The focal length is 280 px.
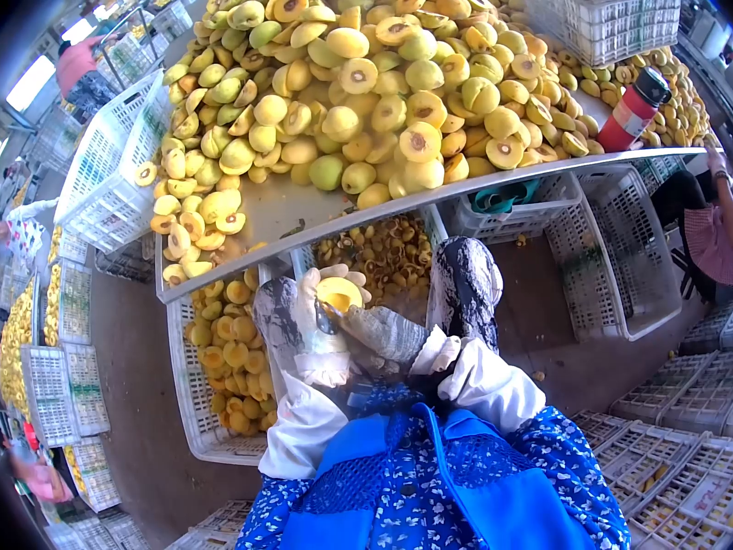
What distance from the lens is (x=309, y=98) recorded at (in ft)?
1.444

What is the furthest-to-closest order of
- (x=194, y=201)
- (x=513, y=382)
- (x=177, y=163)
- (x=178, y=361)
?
(x=178, y=361) → (x=194, y=201) → (x=177, y=163) → (x=513, y=382)

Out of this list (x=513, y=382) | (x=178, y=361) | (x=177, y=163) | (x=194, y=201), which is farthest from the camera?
(x=178, y=361)

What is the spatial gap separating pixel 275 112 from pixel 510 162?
1.376 feet

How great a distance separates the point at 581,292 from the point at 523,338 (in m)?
0.251

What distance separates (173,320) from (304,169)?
56.8 centimetres

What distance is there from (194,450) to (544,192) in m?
1.292

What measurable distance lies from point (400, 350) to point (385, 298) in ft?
1.219

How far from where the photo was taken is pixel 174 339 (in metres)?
0.647

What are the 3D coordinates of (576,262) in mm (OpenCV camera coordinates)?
(668, -48, 718)

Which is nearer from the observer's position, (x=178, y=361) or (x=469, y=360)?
(x=469, y=360)

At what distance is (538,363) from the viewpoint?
73.2 centimetres

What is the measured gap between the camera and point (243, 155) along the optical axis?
1.556ft

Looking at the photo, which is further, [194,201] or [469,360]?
[194,201]

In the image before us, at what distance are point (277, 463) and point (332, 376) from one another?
0.138m

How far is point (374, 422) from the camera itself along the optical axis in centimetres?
27.0

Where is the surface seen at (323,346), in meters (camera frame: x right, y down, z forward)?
(-0.053, 0.086, 0.333)

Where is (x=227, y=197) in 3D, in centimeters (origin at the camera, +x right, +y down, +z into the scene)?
(-28.1, -15.6, 50.3)

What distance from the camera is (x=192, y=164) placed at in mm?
477

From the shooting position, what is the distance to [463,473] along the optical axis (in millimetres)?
196

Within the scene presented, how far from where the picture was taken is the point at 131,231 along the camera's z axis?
662 mm

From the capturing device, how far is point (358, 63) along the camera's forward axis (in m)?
0.346

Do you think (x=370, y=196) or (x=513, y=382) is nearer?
(x=513, y=382)
